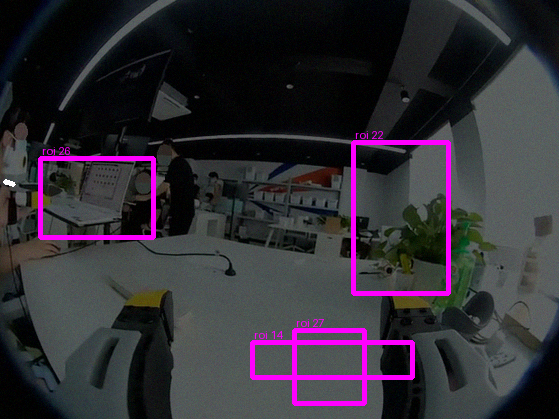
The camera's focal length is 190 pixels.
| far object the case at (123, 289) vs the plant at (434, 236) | plant |
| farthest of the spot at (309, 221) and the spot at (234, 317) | spot at (309, 221) |
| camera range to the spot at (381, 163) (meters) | 4.891 |
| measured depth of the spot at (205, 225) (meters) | 3.632 |
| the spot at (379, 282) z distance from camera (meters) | 0.645 |
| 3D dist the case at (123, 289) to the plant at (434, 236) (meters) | 0.881 |
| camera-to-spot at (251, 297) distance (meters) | 0.449 |
